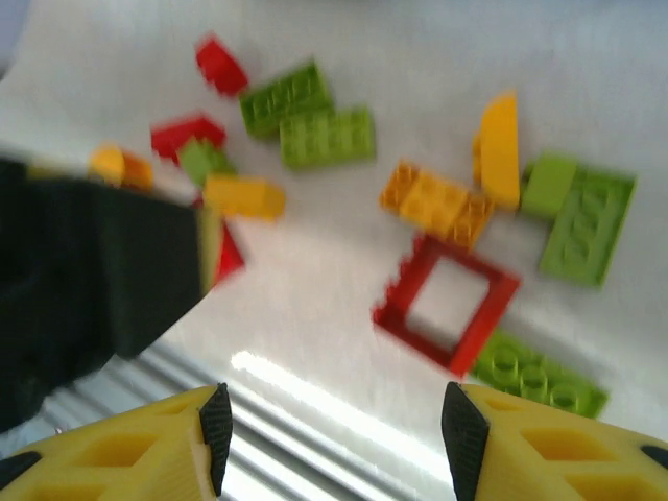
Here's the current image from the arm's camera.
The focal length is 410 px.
- the yellow brick at pixel column 231, row 195 tip-to-tip length (centimeters): 6
- Euclidean distance the green lego at pixel column 297, row 91 to the yellow brick at pixel column 231, row 195 (centimeters): 9
